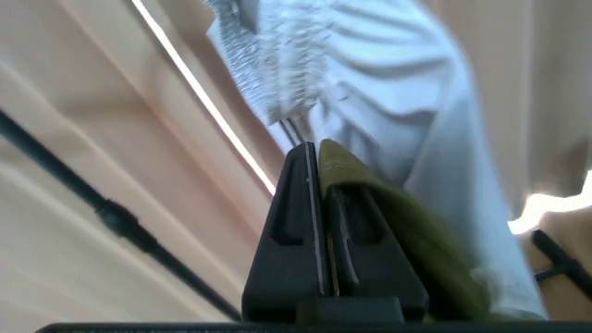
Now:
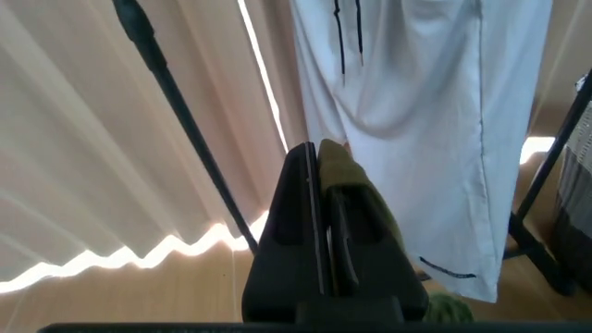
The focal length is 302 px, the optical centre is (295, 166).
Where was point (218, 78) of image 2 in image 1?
[221, 207]
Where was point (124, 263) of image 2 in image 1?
out of view
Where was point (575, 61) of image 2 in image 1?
out of view
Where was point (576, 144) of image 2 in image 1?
out of view
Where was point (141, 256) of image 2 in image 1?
out of view
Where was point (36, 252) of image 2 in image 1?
out of view
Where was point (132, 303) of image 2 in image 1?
out of view
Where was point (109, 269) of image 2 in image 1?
out of view
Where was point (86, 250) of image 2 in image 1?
out of view
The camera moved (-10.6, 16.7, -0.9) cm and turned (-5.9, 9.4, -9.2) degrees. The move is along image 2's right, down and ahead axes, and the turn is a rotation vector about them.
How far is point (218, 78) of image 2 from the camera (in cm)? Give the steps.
Same point in image 1: (221, 207)
Lens distortion: small
Corrected for the turn = (221, 207) rotated by (5.9, -9.4, 9.2) degrees = (163, 160)
Shift in y = 160 − 78 = 82 px
Pixels from centre = 160 − 166 = -6 px
Depth = (focal length × move down − pixels from centre × move ahead) ÷ shift = (302 × 16.7 − (-6) × (-0.9)) ÷ 82 = (5043.4 − 5.4) ÷ 82 = 5038 ÷ 82 = 61.4 cm
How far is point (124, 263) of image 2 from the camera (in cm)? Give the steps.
Same point in image 1: out of view, so can't triangulate
Depth ≈ 101.7 cm
